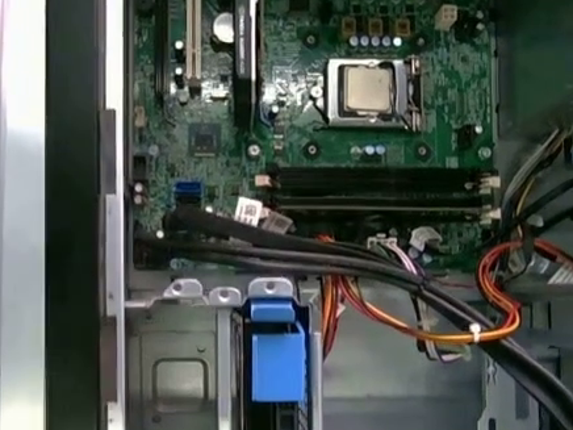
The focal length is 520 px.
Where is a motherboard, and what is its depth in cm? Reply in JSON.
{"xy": [322, 96], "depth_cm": 34.8}
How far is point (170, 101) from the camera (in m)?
0.344
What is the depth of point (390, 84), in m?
0.346
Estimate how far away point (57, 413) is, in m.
0.183
